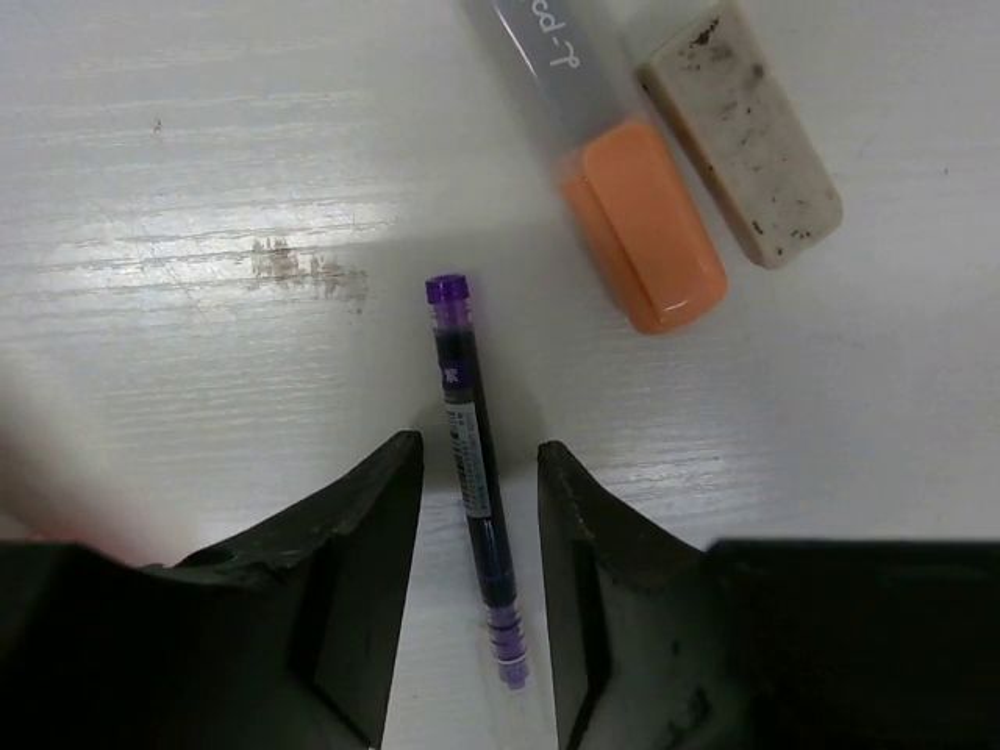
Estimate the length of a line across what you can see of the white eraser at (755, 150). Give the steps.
True span ~ 5.3 cm
Edges: (683, 32), (812, 244)
Span in the image = sqrt((812 - 683)**2 + (244 - 32)**2) = 248 px
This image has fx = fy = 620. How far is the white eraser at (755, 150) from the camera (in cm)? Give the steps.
Distance = focal length * true span / span in the image = 620 * 5.3 / 248 = 13.2 cm
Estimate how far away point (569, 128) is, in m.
0.123
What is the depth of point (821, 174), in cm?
13.1
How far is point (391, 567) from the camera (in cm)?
11.2
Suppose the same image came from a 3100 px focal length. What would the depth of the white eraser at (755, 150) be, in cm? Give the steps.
Distance = focal length * true span / span in the image = 3100 * 5.3 / 248 = 66.2 cm
